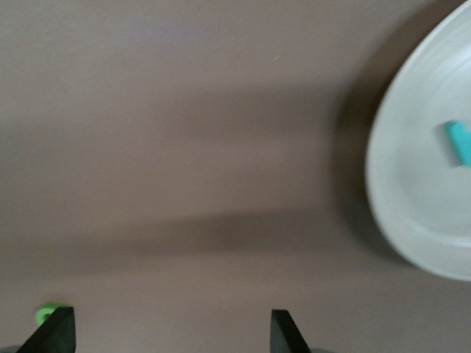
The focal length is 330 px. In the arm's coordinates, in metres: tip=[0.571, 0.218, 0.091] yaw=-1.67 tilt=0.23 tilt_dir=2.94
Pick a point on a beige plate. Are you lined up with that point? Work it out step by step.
Beige plate: at (411, 185)
Where the gripper would land: (184, 231)
Offset right in the picture ≈ 0.159 m
Offset up in the picture ≈ 0.038 m
Picture right, in the arm's axes = (cos(yaw), sin(yaw)) = (cos(-1.67), sin(-1.67)) = (-0.099, -0.995)
Picture up, in the arm's axes = (-sin(yaw), cos(yaw)) = (0.995, -0.099)
Move = offset right · picture right + offset up · picture up = 0.159 · (-0.099, -0.995) + 0.038 · (0.995, -0.099) = (0.022, -0.162) m
New position = tip + move = (0.571, 0.218) + (0.022, -0.162) = (0.593, 0.056) m
Distance to move = √(0.022² + (-0.162)²) = 0.163 m
Lined up (within 0.02 m)? 0.163 ≥ 0.02, so no
